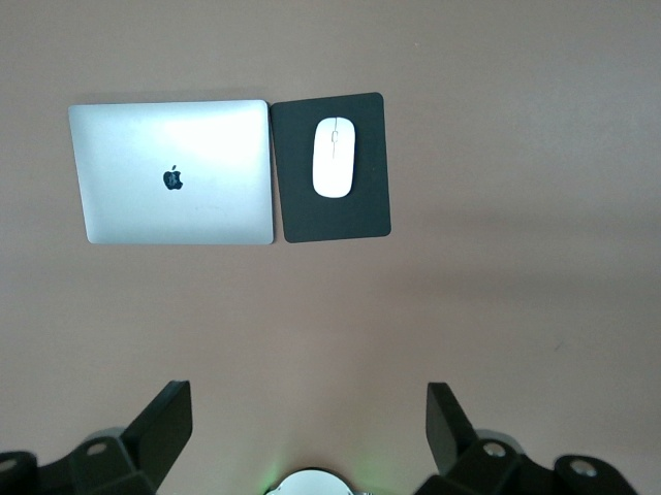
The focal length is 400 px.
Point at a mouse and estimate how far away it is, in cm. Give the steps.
Pixel: (336, 131)
Edges: (331, 197), (335, 117)
Apparent span = √((335 - 331)² + (197 - 117)²) = 80 px
True span ≈ 11.4 cm
Distance from the camera = focal length × true span / apparent span = 400 × 11.4 / 80 = 57.0 cm
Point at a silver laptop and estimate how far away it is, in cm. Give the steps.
Pixel: (172, 172)
Edges: (79, 177), (270, 171)
Apparent span = √((270 - 79)² + (177 - 171)²) = 191 px
True span ≈ 30.3 cm
Distance from the camera = focal length × true span / apparent span = 400 × 30.3 / 191 = 63.5 cm
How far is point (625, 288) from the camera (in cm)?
60.4
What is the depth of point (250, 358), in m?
0.671
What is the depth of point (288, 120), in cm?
58.1
